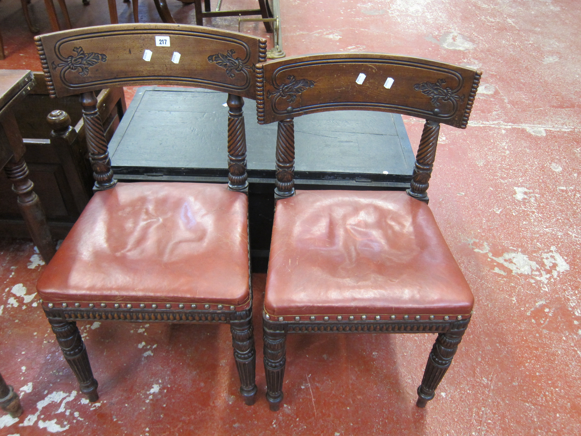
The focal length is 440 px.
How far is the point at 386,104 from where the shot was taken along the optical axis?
55.4 inches

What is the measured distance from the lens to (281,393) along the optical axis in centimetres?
146

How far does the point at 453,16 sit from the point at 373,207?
4.12 metres

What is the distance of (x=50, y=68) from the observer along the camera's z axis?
1340mm

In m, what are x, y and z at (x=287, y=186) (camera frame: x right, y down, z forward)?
(-0.01, -0.11, 1.50)

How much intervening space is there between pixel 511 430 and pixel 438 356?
418mm

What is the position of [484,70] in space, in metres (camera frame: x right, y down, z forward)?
(1.64, -1.25, 3.73)

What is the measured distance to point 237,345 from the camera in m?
1.32

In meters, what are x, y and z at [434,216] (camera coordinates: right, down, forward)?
(0.75, -0.01, 2.30)

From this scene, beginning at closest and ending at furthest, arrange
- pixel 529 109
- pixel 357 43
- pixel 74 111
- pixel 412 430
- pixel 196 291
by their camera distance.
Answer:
pixel 196 291 → pixel 412 430 → pixel 74 111 → pixel 529 109 → pixel 357 43

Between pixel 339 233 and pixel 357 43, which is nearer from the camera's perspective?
pixel 339 233

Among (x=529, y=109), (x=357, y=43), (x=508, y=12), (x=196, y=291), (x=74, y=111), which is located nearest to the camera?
(x=196, y=291)

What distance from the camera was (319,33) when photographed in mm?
4133

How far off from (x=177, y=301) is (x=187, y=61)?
0.74m

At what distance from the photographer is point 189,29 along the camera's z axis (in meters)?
1.33

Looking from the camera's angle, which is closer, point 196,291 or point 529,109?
point 196,291

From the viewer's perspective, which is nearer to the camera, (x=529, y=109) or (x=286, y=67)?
(x=286, y=67)

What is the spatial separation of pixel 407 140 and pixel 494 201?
850 mm

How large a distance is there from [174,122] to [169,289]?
955 millimetres

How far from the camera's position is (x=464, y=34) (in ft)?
14.2

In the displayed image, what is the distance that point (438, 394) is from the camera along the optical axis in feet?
5.13

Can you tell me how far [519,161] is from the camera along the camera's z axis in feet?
8.88

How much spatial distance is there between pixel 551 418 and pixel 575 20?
4838 mm
